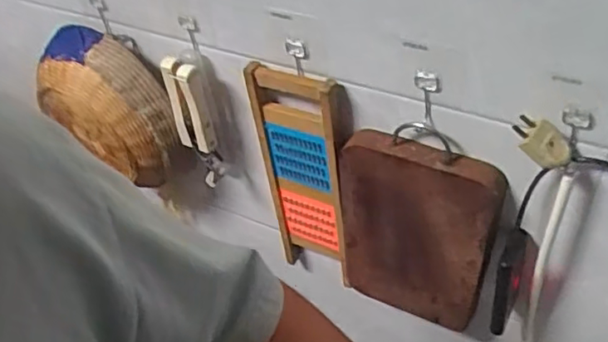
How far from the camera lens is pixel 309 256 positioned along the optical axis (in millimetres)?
867

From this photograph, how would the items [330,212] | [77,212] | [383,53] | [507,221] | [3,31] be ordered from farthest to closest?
[3,31] > [330,212] > [507,221] > [383,53] > [77,212]

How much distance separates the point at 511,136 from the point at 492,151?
0.112 ft

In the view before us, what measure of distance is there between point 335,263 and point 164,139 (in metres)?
0.294

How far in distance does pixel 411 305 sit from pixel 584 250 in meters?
0.243

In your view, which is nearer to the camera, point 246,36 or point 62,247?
point 62,247

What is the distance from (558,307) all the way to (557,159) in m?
0.255

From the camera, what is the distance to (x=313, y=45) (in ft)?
1.989

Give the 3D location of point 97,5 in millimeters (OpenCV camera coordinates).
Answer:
(-247, -198, 727)

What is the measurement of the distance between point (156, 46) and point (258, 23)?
0.171 meters

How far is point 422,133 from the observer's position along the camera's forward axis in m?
0.603

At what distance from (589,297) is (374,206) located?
0.830 feet

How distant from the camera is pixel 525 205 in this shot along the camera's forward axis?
581 mm

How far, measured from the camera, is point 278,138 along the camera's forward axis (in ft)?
2.294

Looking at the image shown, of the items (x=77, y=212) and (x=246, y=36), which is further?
(x=246, y=36)

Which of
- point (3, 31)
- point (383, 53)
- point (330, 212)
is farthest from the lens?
point (3, 31)

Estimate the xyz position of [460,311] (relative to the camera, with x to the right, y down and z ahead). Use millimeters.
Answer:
(191, 171, 740)

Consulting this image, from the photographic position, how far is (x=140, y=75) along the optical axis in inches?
28.14

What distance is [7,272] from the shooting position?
0.794 ft

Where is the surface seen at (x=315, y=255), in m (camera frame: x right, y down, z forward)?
(0.016, 0.119, 0.861)

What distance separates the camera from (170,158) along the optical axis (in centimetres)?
76.3

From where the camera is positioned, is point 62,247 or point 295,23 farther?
point 295,23

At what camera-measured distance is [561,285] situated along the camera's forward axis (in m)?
0.665
